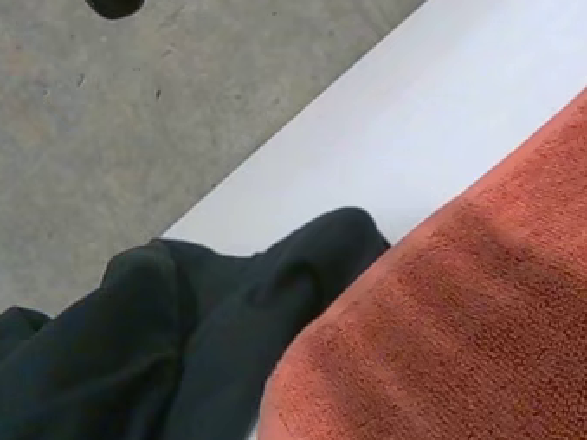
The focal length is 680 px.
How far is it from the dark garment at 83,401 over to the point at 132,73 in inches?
around 15.5 in
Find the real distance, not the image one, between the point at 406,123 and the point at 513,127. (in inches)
around 4.4 in
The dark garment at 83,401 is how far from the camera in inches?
around 11.3 in
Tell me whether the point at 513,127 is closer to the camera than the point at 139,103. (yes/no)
yes
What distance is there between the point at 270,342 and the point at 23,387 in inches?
around 3.9 in
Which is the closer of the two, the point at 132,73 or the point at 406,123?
the point at 406,123
